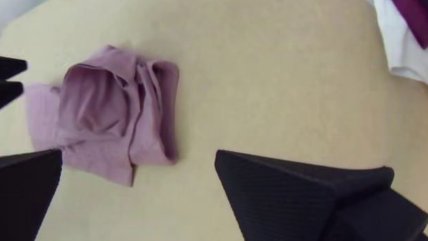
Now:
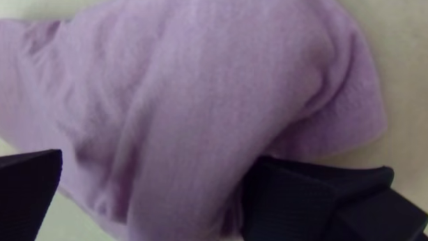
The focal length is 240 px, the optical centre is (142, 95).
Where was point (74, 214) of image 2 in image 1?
[88, 181]
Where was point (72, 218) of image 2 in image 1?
[87, 186]
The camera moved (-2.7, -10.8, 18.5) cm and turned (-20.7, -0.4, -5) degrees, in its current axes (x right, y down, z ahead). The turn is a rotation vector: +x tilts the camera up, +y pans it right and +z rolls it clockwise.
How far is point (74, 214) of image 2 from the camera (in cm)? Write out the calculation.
In image 1: (88, 181)
Lens distortion: too large to triangulate
Depth by eye ≈ 18.3 cm
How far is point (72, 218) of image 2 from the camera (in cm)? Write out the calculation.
In image 1: (87, 186)
Lens distortion: too large to triangulate
Depth by eye ≈ 18.6 cm
